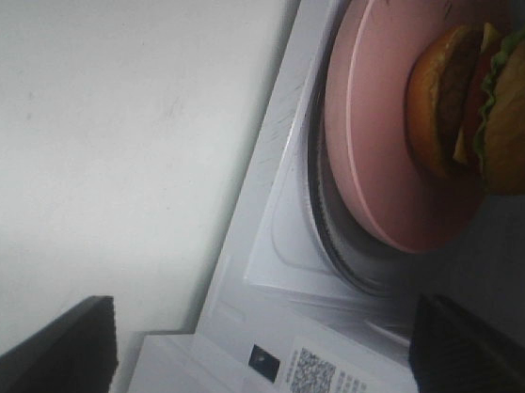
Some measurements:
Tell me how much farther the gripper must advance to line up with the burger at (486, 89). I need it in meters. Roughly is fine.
0.19 meters
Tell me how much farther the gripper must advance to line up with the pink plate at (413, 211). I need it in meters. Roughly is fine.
0.21 meters
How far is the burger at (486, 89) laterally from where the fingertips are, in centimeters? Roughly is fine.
Right by 14 centimeters
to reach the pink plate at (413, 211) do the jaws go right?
Yes
